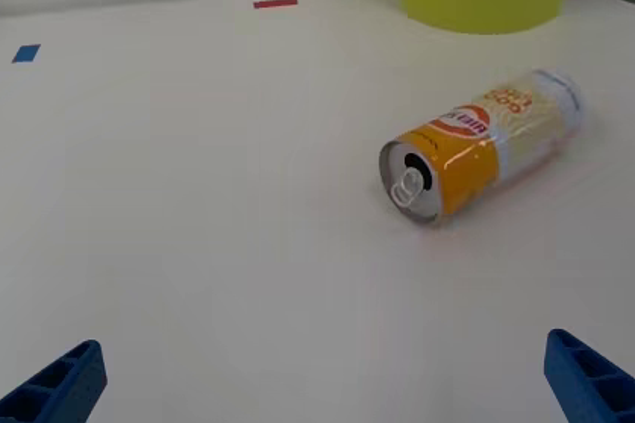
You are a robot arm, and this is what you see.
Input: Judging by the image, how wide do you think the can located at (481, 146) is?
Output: 53 millimetres
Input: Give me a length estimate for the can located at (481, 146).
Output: 137 millimetres
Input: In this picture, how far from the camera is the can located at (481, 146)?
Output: 330 millimetres
